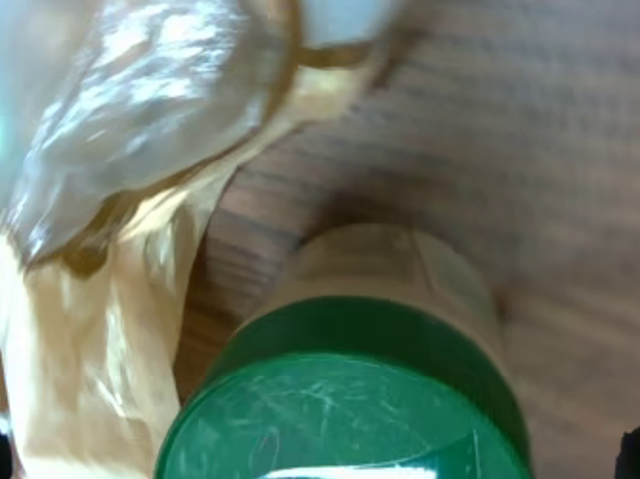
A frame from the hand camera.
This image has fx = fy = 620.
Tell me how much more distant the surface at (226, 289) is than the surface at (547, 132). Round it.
That's about 0.03 m.
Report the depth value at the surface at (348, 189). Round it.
0.17 m or so.
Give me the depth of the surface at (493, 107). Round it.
It's roughly 0.16 m from the lens.
